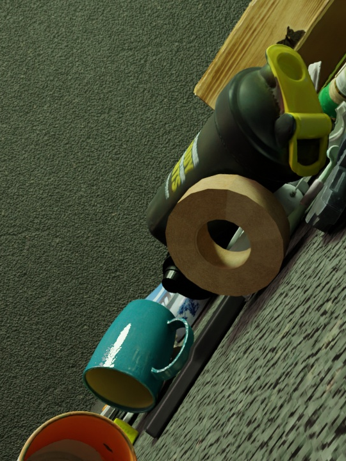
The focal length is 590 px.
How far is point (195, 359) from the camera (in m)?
0.492
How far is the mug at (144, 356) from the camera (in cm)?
64.3
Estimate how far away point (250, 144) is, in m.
0.465
